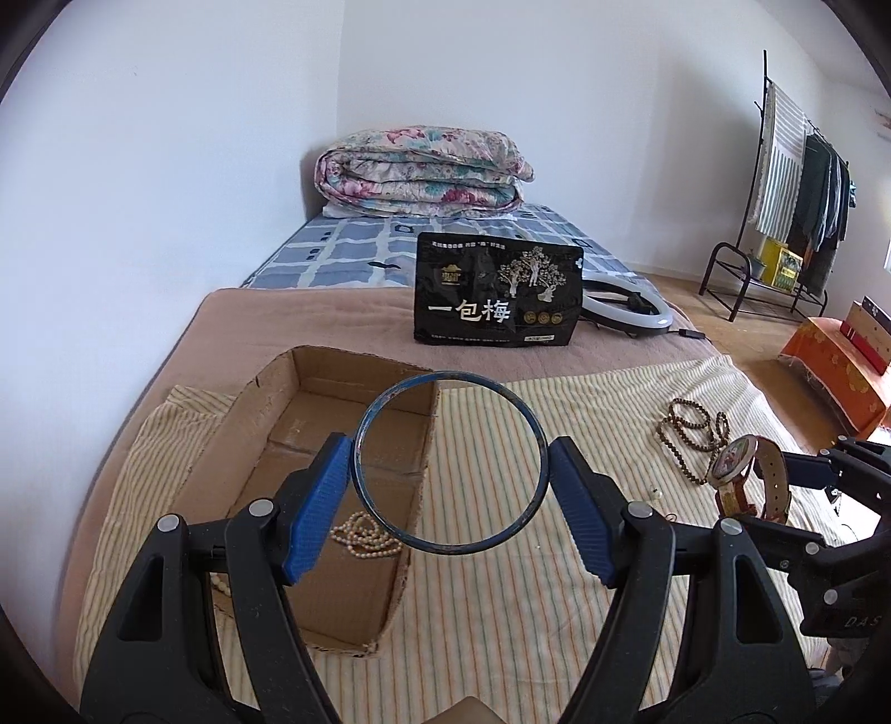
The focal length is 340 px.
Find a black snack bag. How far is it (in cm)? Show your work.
Location: (480, 290)
Endpoints: (496, 345), (501, 237)
Size in the image = √((501 - 496)² + (345 - 237)²) = 108 px
Physical size ≈ 14.7 cm
Depth = focal length · physical size / size in the image = 340 · 14.7 / 108 = 46.3 cm
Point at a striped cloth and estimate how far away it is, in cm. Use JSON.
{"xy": [502, 627], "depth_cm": 18.8}
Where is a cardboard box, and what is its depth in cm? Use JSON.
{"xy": [311, 393], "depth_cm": 35.9}
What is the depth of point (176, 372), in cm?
36.5
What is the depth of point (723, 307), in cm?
155.4
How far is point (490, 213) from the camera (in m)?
1.139
